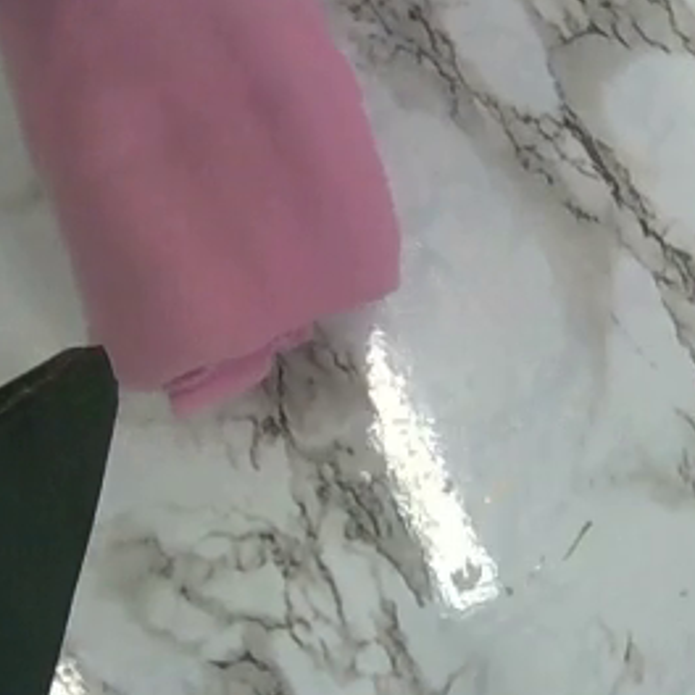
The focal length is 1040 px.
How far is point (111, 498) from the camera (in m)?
0.27
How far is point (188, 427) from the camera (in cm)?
27.9
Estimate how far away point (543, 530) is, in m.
0.30
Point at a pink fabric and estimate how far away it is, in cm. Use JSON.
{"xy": [185, 90], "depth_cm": 22.7}
